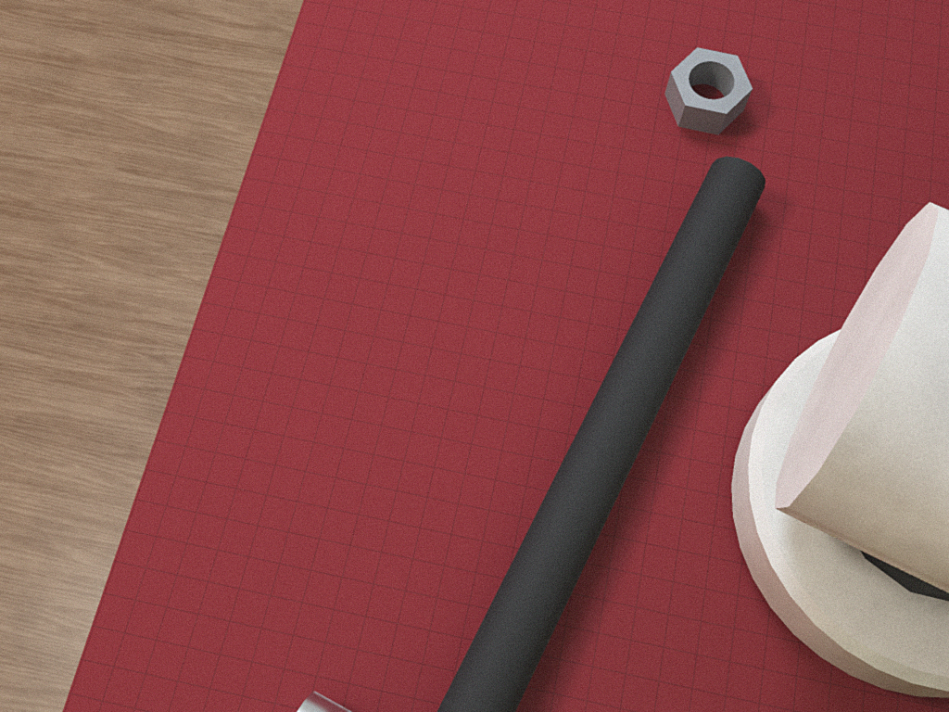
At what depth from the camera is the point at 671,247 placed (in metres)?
0.44

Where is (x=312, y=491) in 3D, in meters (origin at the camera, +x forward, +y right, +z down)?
(0.420, -0.065, 0.054)

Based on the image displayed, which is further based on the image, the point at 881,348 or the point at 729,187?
the point at 729,187

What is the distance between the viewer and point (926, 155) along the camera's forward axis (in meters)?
0.48

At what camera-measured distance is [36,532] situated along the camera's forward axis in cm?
112.5

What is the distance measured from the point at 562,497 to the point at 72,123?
111.6 centimetres

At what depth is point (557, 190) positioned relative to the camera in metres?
0.47

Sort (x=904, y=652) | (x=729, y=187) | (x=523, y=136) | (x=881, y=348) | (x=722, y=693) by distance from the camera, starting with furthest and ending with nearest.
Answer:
(x=523, y=136)
(x=729, y=187)
(x=722, y=693)
(x=904, y=652)
(x=881, y=348)

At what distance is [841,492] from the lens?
0.993 feet

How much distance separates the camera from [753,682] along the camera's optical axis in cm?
39.4

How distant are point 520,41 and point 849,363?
0.24 meters

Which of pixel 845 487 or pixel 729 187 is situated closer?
pixel 845 487

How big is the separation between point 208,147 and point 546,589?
1.04 metres

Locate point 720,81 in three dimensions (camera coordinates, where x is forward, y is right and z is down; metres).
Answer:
(0.485, 0.113, -0.127)

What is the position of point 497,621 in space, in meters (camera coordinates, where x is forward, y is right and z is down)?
(0.379, 0.008, 0.096)

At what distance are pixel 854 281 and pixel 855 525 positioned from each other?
0.17 m

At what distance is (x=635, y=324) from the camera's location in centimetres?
42.6

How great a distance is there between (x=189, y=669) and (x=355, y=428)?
111 mm

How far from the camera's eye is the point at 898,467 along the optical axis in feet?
0.95

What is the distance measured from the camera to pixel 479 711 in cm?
36.6

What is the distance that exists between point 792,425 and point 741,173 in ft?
0.38

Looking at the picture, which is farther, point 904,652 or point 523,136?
point 523,136

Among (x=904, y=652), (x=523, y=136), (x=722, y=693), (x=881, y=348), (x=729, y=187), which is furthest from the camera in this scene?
(x=523, y=136)
